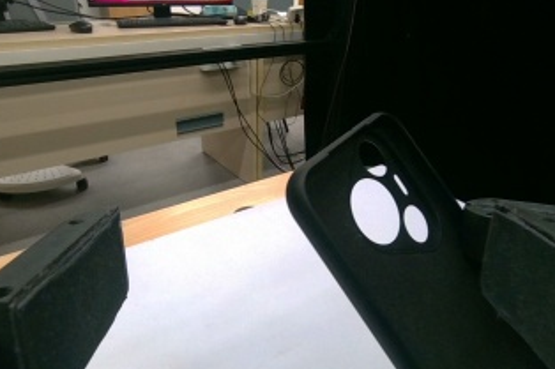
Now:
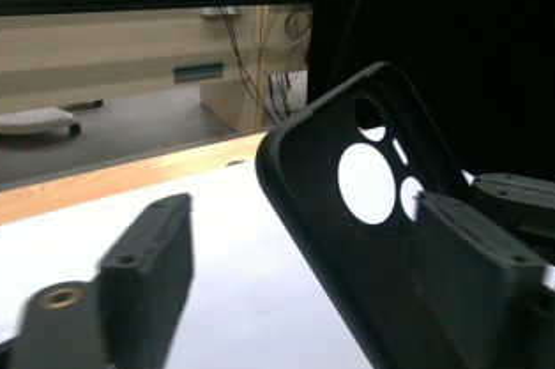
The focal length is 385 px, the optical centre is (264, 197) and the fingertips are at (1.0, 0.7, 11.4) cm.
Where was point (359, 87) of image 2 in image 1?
[362, 133]
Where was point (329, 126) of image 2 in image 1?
[341, 164]
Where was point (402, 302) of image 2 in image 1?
[414, 311]
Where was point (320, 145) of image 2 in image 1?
[335, 180]
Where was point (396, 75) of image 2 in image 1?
[391, 122]
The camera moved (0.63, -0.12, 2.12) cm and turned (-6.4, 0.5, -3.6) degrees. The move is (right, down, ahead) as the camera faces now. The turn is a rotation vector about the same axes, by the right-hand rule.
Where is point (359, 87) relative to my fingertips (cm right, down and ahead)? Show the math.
Match in image 1: (362, 133)
Lens distortion: small, but the point shifts too little to triangulate reliably
Depth by eye ~ 13.7 cm
Right of the camera = (x - centre x) * depth / focal length = (359 - 264) * 13.7 / 385 = 3.4 cm
Down from the camera = (y - centre y) * depth / focal length = (87 - 197) * 13.7 / 385 = -3.9 cm
Offset = (right, down, depth) - fingertips = (3.4, -3.9, 13.7) - (1.0, 0.7, 11.4) = (2.4, -4.6, 2.3) cm
Between the fingers? no
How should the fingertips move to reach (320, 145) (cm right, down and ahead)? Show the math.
Match in image 1: (335, 180)
Lens distortion: small, but the point shifts too little to triangulate reliably
Depth by eye ~ 11.7 cm
Right of the camera = (x - centre x) * depth / focal length = (320 - 264) * 11.7 / 385 = 1.7 cm
Down from the camera = (y - centre y) * depth / focal length = (145 - 197) * 11.7 / 385 = -1.6 cm
Offset = (right, down, depth) - fingertips = (1.7, -1.6, 11.7) - (1.0, 0.7, 11.4) = (0.7, -2.3, 0.3) cm
Between the fingers? no
